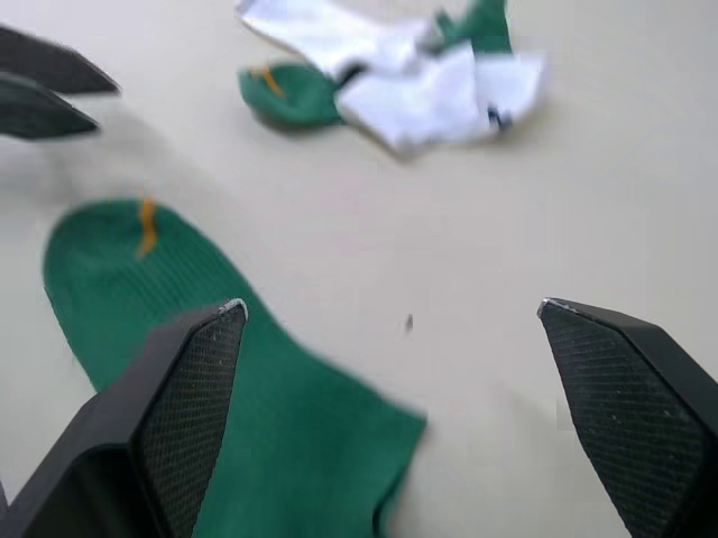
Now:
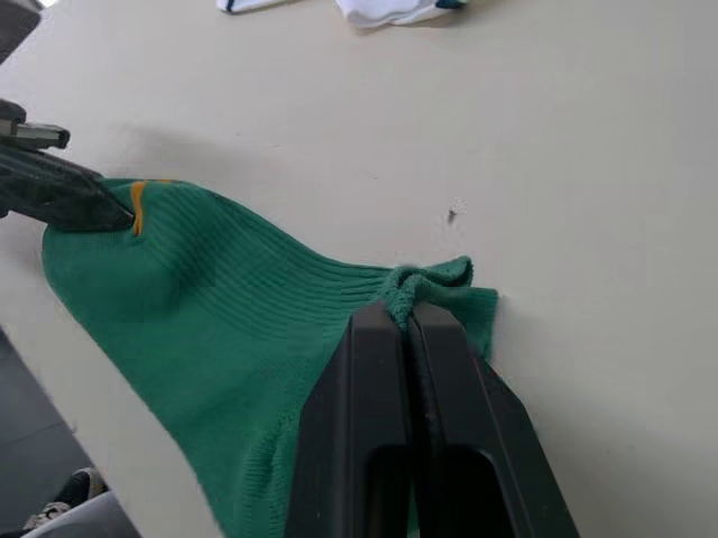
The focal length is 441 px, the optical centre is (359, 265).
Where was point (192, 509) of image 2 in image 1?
out of view
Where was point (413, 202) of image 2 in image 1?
[379, 303]
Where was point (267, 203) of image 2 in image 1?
[243, 252]
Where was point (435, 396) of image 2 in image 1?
out of view
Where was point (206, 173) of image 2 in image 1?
[193, 195]
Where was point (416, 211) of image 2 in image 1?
[379, 314]
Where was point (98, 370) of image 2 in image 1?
[26, 376]
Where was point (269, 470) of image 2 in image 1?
out of view
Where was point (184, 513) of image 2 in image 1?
out of view
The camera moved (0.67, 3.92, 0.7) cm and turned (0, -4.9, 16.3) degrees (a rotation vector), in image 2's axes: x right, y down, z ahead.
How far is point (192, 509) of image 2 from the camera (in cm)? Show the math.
Same point in image 1: out of view, so can't triangulate
Estimated depth ≈ 14.4 cm
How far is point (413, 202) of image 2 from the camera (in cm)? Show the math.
Same point in image 1: (379, 303)
Lens distortion: small
With the camera's turn undone = (379, 303) rotated by (0, 4.9, -16.3) degrees = (427, 291)
Disparity in y = 291 - 202 = 89 px
Pixels from centre = 291 - 265 = 26 px
Depth = (focal length * move down - pixels from centre * move ahead) / disparity = (441 * 3.92 - 26 * 0.7) / 89 = (1728.72 - 18.2) / 89 = 1710.52 / 89 = 19.2 cm
